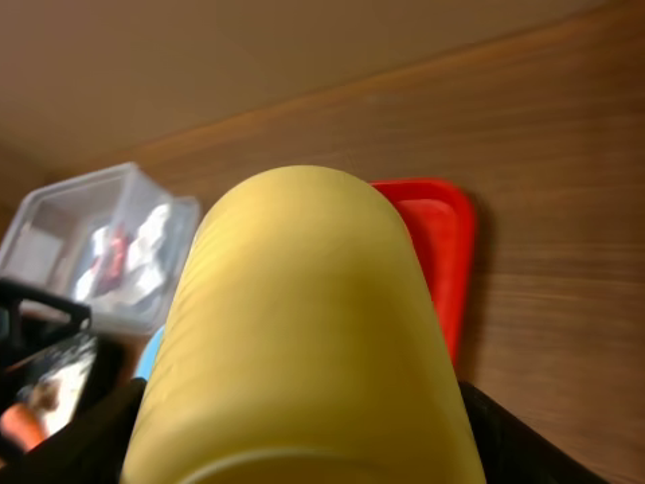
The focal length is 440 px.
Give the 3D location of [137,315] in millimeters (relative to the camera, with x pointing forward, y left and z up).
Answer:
(531, 231, -92)

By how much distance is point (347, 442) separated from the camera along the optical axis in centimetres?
6.2

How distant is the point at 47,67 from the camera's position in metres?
0.59

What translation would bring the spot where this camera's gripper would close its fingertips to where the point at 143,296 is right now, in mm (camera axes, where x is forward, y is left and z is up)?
(436, 219, -33)

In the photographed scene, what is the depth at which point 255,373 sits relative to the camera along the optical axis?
0.221ft

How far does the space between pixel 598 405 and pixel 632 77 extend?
239mm

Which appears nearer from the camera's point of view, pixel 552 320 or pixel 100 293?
pixel 552 320

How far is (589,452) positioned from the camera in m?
0.26

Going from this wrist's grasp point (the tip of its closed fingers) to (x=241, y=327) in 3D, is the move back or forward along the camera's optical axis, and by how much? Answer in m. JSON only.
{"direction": "back", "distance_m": 0.020}

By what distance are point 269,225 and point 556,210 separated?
29.2 cm

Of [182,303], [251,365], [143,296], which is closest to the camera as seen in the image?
[251,365]

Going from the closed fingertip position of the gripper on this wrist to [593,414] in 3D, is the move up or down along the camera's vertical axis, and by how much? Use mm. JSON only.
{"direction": "down", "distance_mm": 68}

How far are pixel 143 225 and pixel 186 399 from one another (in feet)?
1.57

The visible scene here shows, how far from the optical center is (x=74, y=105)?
26.33 inches

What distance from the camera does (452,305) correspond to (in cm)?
32.4

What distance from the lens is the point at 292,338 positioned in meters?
0.07

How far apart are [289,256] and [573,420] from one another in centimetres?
26.2

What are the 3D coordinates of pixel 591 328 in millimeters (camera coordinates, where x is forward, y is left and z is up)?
(284, -170, -55)

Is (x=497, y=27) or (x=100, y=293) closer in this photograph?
(x=497, y=27)

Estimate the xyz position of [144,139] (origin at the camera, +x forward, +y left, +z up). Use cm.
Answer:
(73.0, 30.7, 17.6)

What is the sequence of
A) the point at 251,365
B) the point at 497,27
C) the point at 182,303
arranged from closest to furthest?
the point at 251,365 < the point at 182,303 < the point at 497,27

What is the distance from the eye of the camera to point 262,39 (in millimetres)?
472

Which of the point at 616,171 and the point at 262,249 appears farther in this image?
the point at 616,171

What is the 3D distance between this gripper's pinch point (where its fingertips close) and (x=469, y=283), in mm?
270

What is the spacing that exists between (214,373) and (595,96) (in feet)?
1.25

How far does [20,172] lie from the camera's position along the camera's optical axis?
3.123 ft

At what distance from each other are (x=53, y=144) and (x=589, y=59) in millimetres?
870
